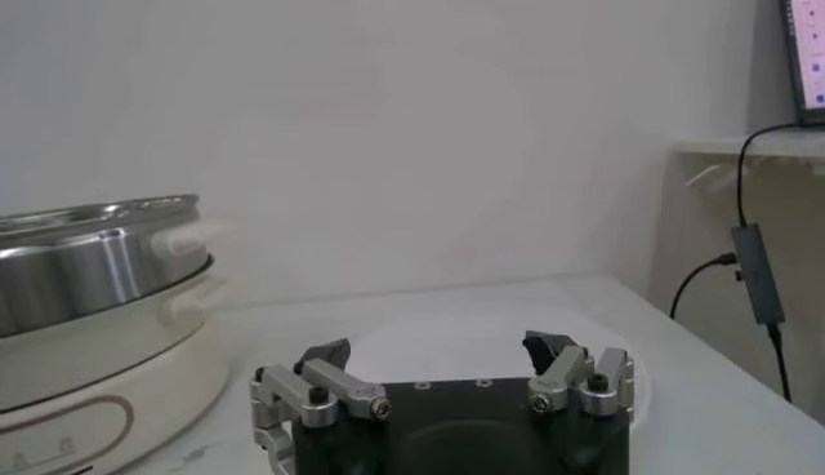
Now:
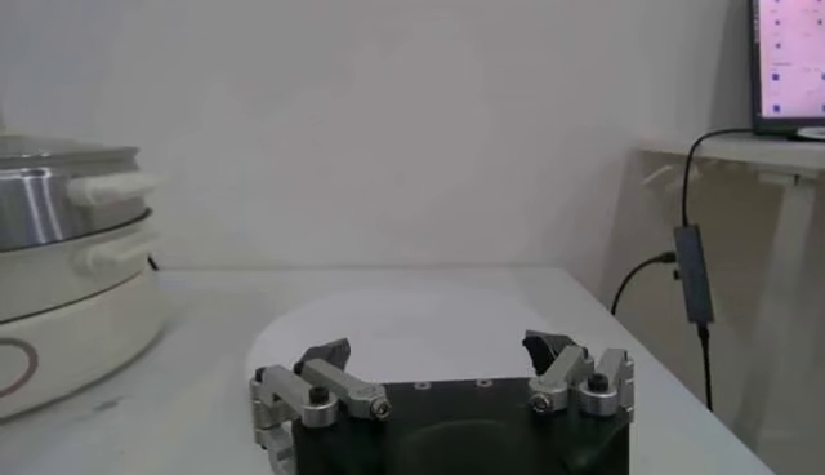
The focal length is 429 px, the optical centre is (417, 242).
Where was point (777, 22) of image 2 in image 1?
[812, 13]
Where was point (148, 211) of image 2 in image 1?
[210, 257]
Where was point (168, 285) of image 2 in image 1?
[223, 326]
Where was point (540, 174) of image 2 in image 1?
[581, 185]
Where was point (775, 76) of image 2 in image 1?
[815, 67]
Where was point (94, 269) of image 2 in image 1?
[178, 319]
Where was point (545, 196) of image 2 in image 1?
[588, 206]
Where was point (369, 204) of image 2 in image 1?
[412, 229]
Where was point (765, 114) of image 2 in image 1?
[808, 105]
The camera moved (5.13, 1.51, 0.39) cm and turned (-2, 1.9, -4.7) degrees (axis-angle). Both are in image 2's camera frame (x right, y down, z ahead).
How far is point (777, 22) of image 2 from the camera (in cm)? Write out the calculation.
Same point in image 1: (812, 13)
Lens distortion: small
Without the rotation = (812, 13) rotated by (2, -1.9, 4.7) degrees = (811, 33)
Disparity in x = 811 − 777 = 34 px
Pixels from centre = 811 − 417 = 394 px
Depth = (focal length × move right − pixels from centre × move ahead) ÷ disparity = (429 × 5.13 − 394 × 0.39) ÷ 34 = (2200.77 − 153.66) ÷ 34 = 2047.11 ÷ 34 = 60.2 cm
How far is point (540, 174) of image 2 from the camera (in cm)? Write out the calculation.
Same point in image 1: (581, 185)
Lens distortion: small
Without the rotation = (581, 185) rotated by (2, -1.9, 4.7) degrees = (570, 183)
Disparity in x = 570 − 540 = 30 px
Pixels from centre = 570 − 417 = 153 px
Depth = (focal length × move right − pixels from centre × move ahead) ÷ disparity = (429 × 5.13 − 153 × 0.39) ÷ 30 = (2200.77 − 59.67) ÷ 30 = 2141.1 ÷ 30 = 71.4 cm
